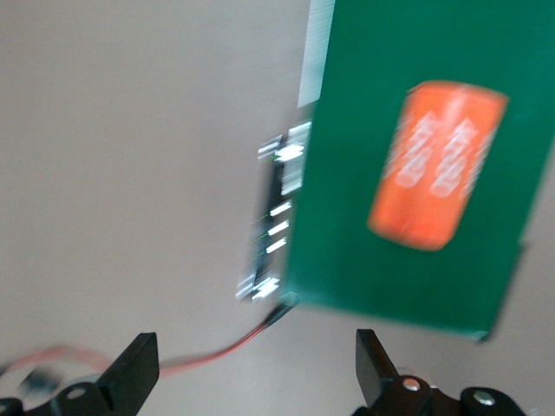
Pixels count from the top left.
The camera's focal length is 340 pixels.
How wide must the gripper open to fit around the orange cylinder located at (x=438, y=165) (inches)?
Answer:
2.1
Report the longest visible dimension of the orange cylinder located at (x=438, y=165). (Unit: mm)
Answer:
103
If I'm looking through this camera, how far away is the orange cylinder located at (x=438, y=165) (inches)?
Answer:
7.9
